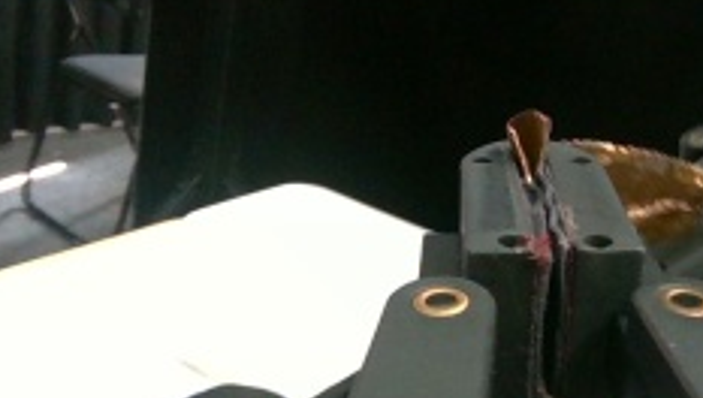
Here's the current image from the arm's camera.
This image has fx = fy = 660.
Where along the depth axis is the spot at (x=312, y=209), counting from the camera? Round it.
51 cm
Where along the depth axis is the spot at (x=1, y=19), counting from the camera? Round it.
226 cm
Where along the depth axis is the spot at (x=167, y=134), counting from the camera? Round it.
160 cm
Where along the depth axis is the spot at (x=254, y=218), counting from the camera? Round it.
49 cm
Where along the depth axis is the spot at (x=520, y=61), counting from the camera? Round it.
110 cm
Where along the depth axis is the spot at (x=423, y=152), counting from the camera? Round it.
125 cm
